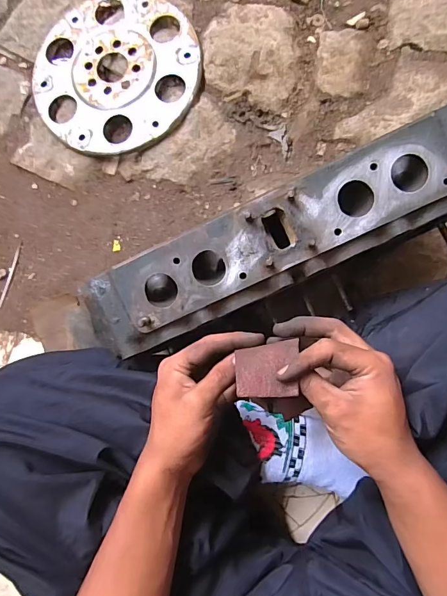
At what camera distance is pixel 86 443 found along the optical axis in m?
0.363

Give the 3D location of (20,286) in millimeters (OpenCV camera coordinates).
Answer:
(-318, -18, 619)

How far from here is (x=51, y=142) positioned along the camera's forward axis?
0.621m

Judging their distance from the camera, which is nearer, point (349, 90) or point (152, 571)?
point (152, 571)

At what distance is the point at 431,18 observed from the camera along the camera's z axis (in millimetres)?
569

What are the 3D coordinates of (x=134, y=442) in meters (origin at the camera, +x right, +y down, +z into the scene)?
(-0.085, 0.139, 0.379)

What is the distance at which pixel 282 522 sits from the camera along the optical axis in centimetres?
52.5

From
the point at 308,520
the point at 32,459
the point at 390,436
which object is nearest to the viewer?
the point at 390,436

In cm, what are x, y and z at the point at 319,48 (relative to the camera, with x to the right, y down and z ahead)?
(14.3, -37.3, 59.6)

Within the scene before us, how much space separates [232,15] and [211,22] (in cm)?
3.3

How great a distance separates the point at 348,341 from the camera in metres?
0.354

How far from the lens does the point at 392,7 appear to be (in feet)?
1.928

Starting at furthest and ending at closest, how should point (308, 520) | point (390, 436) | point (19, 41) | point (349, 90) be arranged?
point (19, 41) > point (349, 90) > point (308, 520) > point (390, 436)

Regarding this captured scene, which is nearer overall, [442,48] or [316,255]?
[316,255]

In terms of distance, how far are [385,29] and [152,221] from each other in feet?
1.459

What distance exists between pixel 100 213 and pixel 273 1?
0.419m

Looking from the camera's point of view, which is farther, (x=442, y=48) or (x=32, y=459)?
(x=442, y=48)

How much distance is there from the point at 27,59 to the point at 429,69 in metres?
0.622

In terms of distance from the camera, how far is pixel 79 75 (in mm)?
610

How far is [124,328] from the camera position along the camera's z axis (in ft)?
1.366

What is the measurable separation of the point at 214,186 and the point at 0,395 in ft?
1.275

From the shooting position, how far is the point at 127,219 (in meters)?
0.608

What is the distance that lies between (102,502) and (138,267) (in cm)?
22.7
